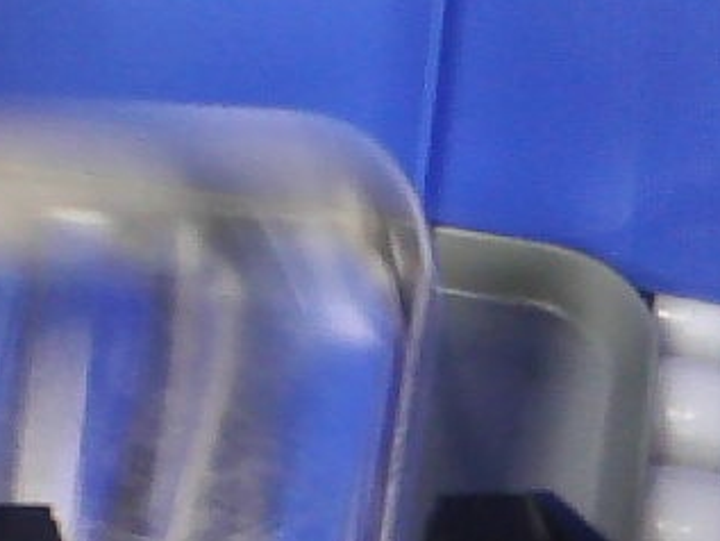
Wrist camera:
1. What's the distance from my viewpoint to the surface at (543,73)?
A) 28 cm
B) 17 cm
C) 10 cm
A
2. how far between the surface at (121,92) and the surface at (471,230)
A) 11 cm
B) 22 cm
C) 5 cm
A
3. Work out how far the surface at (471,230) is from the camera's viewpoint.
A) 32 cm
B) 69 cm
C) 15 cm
A
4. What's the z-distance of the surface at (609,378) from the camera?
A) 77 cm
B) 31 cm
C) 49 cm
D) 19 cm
B
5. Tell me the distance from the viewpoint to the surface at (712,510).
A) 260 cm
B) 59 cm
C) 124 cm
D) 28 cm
D
